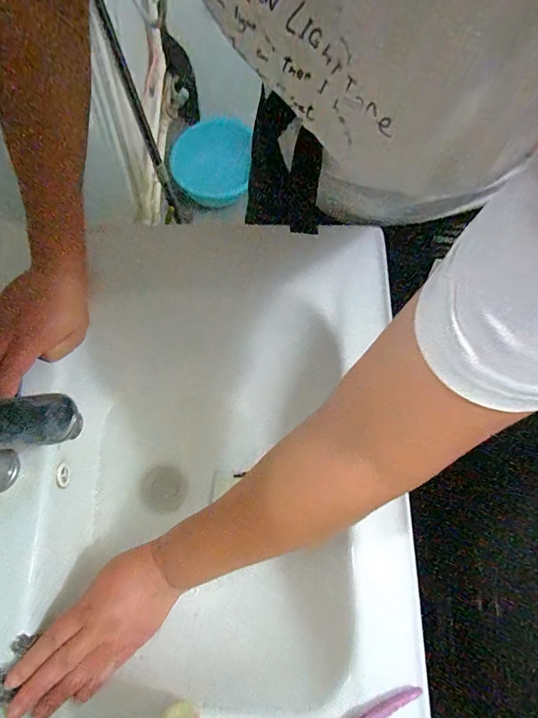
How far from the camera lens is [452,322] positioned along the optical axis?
0.197 meters

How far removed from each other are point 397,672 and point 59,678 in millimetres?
293

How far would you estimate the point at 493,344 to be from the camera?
18.6 cm

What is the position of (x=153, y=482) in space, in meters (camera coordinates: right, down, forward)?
(-0.153, 0.158, 0.438)

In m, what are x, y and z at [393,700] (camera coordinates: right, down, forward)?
(0.104, 0.283, 0.273)

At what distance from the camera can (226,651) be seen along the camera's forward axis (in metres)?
0.295

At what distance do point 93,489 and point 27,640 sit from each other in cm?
17.7

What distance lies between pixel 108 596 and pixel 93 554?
0.111 meters

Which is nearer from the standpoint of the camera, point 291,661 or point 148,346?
point 291,661

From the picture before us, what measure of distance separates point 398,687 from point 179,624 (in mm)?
199

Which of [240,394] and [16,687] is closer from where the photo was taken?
[16,687]

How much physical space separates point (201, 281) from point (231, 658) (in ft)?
1.374

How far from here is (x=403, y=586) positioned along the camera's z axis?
1.068ft

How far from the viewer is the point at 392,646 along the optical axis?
0.299m

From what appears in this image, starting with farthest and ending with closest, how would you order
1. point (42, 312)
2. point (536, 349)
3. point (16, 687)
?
1. point (42, 312)
2. point (16, 687)
3. point (536, 349)

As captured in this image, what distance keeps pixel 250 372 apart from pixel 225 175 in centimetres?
21.7

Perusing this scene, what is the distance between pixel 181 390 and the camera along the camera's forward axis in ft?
1.572

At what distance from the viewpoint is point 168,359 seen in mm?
478

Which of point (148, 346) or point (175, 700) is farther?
point (148, 346)

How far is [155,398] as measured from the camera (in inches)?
18.44

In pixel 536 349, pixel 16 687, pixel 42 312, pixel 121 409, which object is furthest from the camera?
pixel 121 409

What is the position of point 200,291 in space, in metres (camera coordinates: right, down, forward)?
(-0.094, -0.078, 0.487)

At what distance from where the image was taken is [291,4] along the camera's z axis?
0.803ft
